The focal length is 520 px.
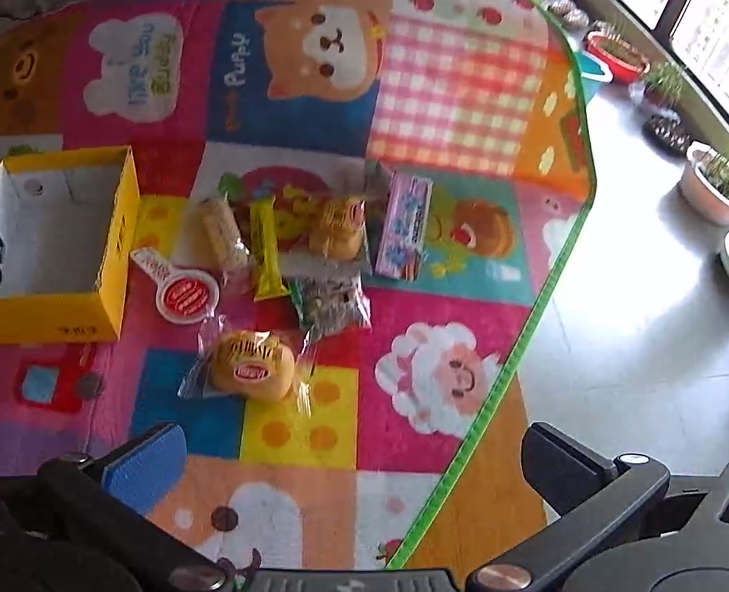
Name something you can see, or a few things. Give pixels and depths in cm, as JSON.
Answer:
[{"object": "mat", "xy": [302, 432], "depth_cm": 43.1}, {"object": "snacks", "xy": [254, 365], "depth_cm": 42.1}]

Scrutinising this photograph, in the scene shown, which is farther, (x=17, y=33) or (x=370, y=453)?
(x=17, y=33)

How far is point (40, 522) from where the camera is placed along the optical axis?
0.239 feet

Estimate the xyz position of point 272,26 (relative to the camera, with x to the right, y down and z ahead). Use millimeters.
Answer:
(-103, -307, 536)

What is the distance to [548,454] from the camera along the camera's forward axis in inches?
4.48

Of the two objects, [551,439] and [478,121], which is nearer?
[551,439]

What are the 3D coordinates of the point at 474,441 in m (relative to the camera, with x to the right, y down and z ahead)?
(0.099, 0.129, 0.450)

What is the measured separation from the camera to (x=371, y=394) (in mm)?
461

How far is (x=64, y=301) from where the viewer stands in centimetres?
37.9

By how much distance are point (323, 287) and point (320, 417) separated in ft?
0.417

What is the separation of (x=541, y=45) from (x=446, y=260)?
0.292 m

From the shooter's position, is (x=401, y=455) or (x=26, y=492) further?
(x=401, y=455)

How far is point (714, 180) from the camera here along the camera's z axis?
155.2 centimetres

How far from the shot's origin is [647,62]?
199.8 cm

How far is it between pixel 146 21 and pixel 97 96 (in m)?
0.108

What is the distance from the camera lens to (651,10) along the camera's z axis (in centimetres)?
215.5

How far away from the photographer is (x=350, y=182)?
1.987 feet

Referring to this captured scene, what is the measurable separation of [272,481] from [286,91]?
423 millimetres
